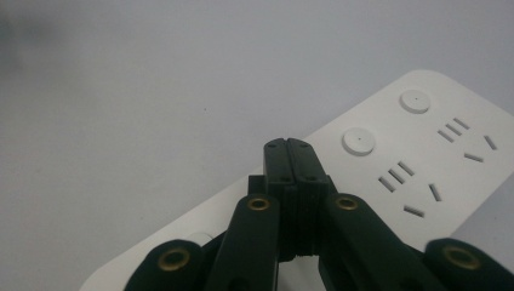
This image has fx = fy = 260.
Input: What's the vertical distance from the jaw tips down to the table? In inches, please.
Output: about 1.4 inches
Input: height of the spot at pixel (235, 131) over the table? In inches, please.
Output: about 0.0 inches
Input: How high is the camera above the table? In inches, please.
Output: about 5.3 inches
